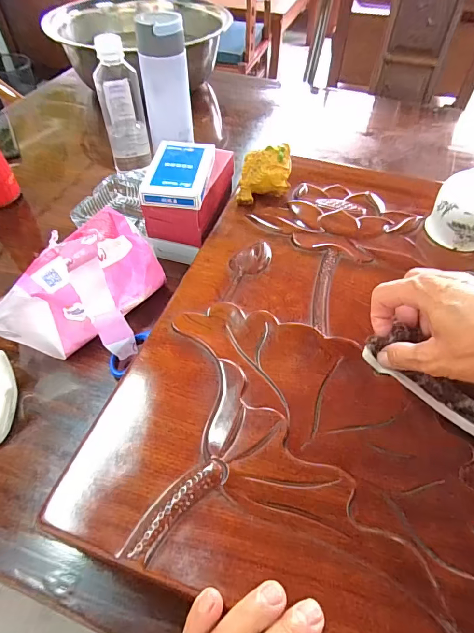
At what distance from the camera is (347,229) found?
43.2cm

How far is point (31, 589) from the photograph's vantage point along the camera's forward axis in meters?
0.28

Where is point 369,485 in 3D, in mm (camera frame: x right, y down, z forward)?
(93, 118, 268)

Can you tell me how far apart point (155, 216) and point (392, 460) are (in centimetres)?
34.4

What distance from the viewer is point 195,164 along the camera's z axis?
0.42 m

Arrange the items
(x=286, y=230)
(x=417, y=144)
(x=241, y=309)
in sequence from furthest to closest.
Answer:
(x=417, y=144)
(x=286, y=230)
(x=241, y=309)

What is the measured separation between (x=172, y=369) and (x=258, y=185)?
24.6 centimetres

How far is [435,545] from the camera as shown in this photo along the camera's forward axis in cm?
24.6

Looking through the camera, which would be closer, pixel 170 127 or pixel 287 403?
pixel 287 403

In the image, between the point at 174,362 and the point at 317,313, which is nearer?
the point at 174,362

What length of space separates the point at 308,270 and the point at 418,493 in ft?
0.72

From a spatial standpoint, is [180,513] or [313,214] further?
[313,214]

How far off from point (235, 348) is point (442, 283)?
0.548 ft

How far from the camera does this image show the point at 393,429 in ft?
0.97

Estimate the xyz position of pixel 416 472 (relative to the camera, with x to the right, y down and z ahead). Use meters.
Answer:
(0.130, 0.113, 0.277)

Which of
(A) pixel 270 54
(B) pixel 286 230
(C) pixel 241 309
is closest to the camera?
(C) pixel 241 309

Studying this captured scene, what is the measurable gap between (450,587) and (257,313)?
23.4cm

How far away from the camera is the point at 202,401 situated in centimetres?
30.1

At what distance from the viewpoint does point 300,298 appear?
0.38 metres

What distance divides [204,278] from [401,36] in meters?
1.03

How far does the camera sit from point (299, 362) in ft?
1.08

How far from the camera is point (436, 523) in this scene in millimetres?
255

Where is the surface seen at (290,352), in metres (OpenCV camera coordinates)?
(0.047, 0.031, 0.336)
